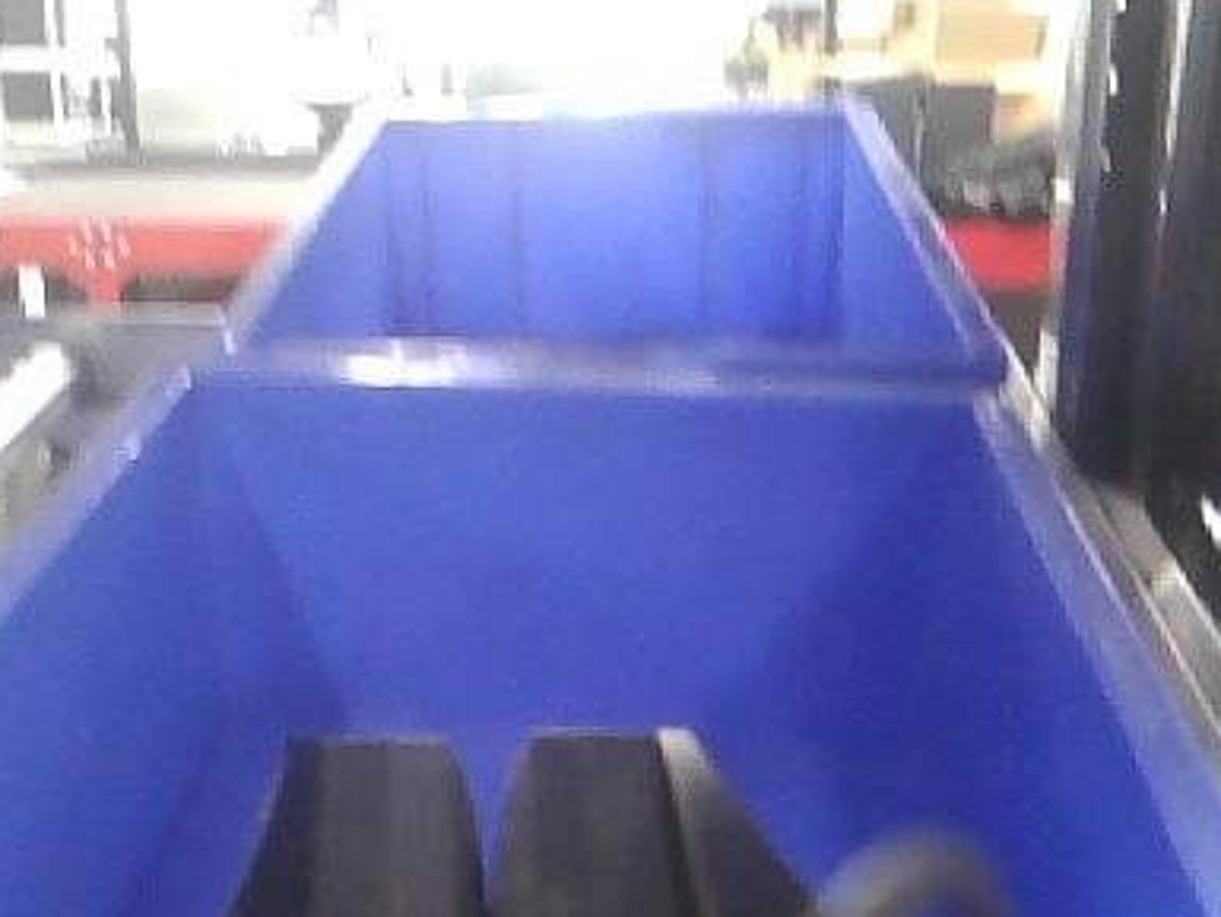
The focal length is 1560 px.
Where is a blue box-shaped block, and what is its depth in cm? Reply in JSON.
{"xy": [762, 233], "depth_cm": 111.7}
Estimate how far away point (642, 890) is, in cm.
9.4
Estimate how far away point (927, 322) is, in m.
0.766
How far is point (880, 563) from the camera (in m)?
0.660
